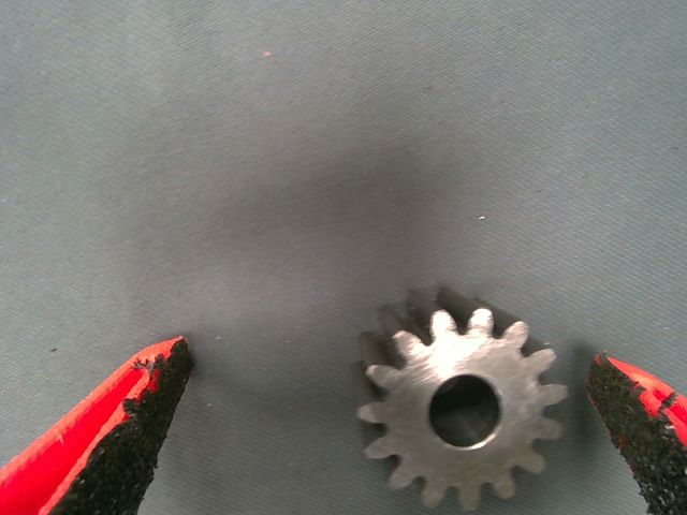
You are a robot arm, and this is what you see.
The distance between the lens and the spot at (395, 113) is 0.097 meters.
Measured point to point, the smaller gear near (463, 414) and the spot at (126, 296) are 0.080 meters apart.
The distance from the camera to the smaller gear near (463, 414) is 0.087 meters.
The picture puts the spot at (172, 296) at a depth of 0.098 meters.
